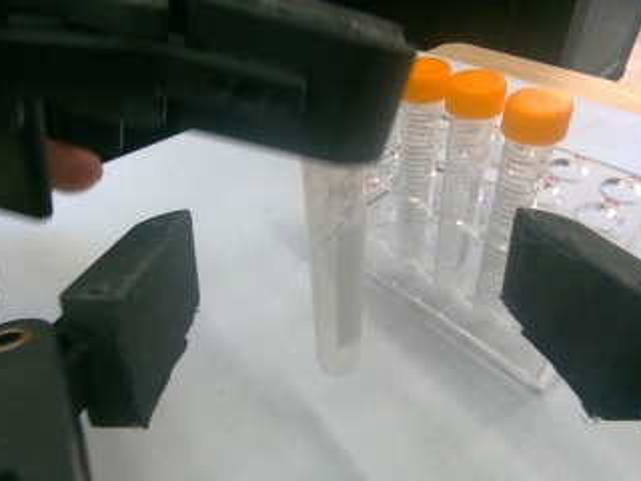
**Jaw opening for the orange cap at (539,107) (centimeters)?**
Somewhere near 2.0 cm.

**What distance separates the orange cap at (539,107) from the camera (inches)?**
It's roughly 5.5 in from the lens.

